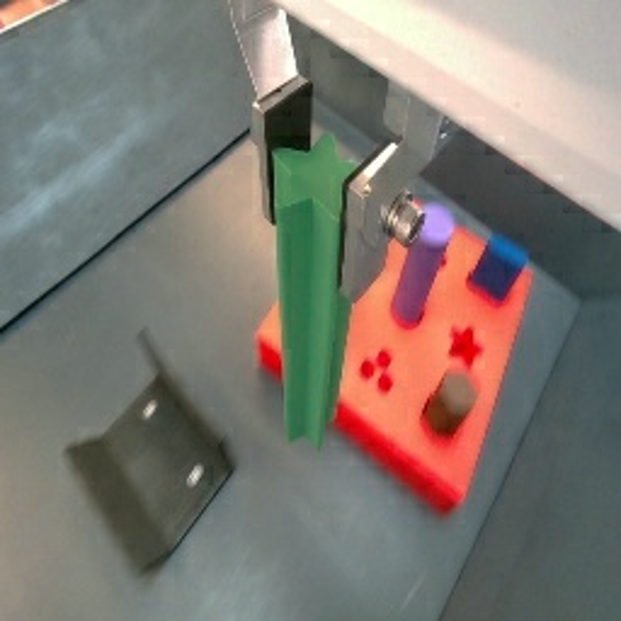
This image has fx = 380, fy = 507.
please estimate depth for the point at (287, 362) Seen from the camera, the point at (287, 362) lies at a depth of 0.187 m.
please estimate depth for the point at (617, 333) Seen from the camera, the point at (617, 333) lies at a depth of 0.419 m.
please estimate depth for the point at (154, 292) Seen from the camera, the point at (154, 292) lies at a depth of 0.474 m.
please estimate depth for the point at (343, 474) Seen from the camera, the point at (343, 474) lies at a depth of 0.389 m.
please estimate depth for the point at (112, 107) Seen from the camera, the point at (112, 107) lies at a depth of 0.499 m.
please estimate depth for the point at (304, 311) Seen from the camera, the point at (304, 311) lies at a depth of 0.162 m.
